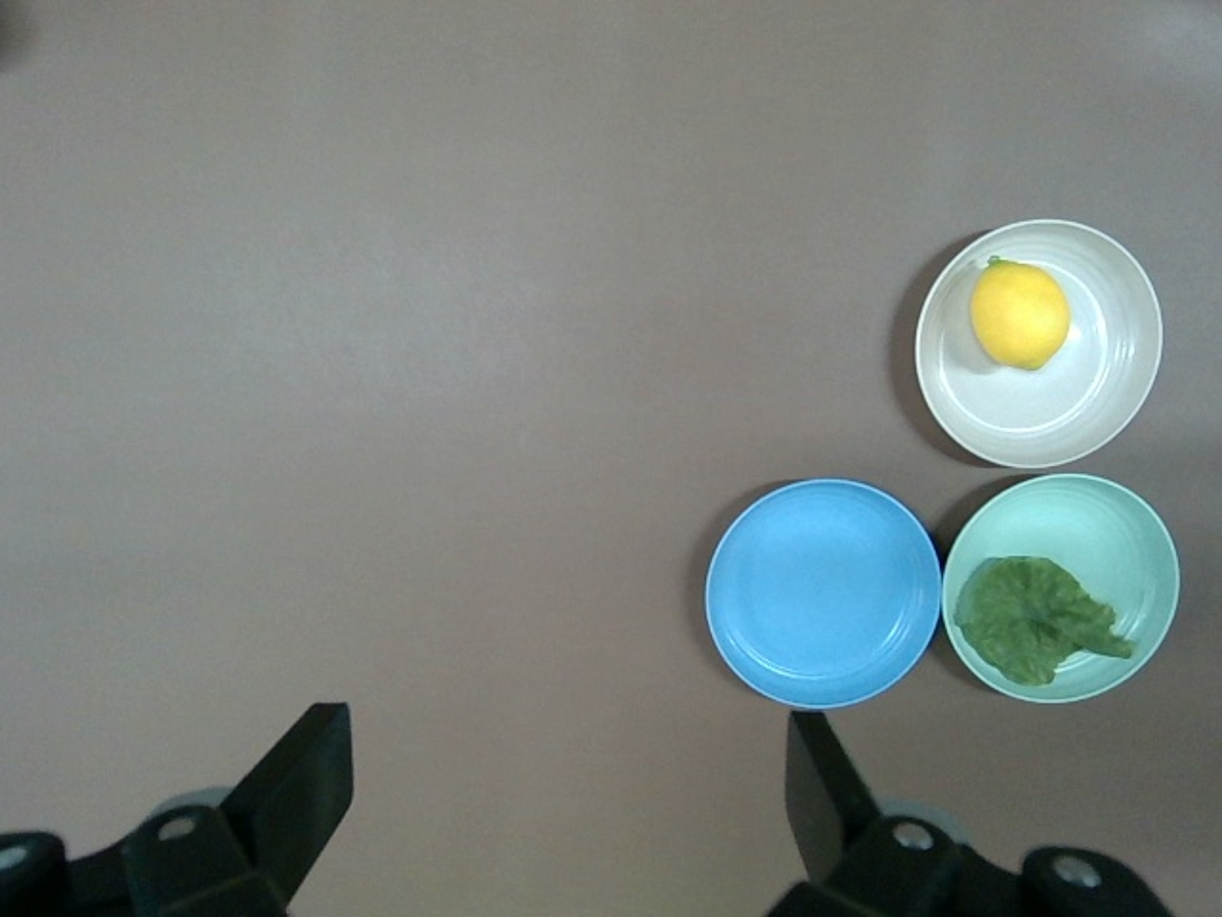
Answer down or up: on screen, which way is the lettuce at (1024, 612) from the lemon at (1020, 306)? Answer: Down
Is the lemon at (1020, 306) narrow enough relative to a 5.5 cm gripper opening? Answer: No
